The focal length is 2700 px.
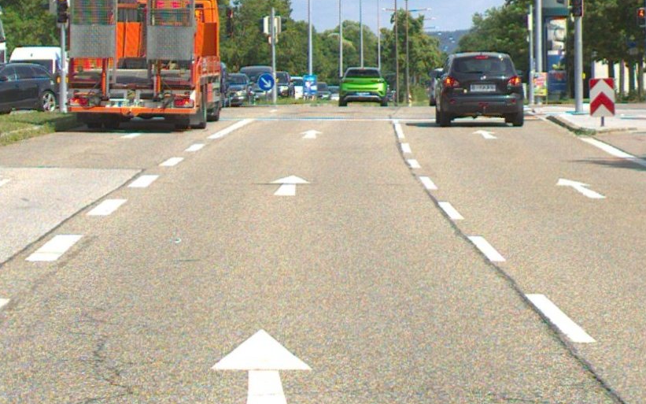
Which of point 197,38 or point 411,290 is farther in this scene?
point 197,38

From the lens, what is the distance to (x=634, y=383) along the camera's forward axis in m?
13.1

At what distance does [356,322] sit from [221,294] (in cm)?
200

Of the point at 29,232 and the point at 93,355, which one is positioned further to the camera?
the point at 29,232

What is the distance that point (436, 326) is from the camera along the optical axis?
51.9 feet

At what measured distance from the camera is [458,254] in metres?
21.4

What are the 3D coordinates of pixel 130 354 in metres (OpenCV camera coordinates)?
(-1.01, 0.80, 14.19)

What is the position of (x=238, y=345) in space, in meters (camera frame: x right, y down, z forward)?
(-0.46, 0.77, 14.69)

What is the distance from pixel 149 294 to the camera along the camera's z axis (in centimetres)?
1773

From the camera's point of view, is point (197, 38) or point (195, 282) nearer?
point (195, 282)

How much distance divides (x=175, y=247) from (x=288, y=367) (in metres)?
8.38

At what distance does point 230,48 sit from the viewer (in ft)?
202

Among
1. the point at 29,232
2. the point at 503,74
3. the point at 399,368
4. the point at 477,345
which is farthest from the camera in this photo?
the point at 503,74

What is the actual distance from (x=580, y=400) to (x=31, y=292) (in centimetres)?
611

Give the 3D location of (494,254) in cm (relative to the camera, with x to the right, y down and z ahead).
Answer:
(136, 41, 2144)

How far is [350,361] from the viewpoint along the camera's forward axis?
1394cm

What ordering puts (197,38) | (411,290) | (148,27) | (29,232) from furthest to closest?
(148,27), (197,38), (29,232), (411,290)

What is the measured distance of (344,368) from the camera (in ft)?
44.8

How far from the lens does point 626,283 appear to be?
1902 cm

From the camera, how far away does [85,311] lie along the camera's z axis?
16.5m

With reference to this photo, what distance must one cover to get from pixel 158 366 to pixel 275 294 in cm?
419

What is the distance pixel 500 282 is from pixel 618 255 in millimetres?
2934

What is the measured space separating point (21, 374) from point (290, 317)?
3219mm
